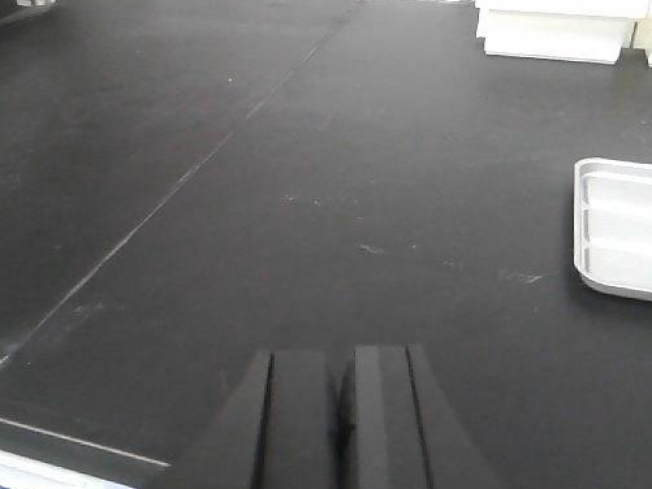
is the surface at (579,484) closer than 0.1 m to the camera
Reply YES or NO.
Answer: NO
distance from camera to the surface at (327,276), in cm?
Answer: 37.9 cm
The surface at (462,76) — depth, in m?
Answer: 0.638 m
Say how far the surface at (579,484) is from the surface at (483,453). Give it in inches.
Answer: 1.5 in
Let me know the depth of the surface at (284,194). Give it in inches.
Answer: 18.0 in
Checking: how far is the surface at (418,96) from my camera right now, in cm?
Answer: 59.6 cm
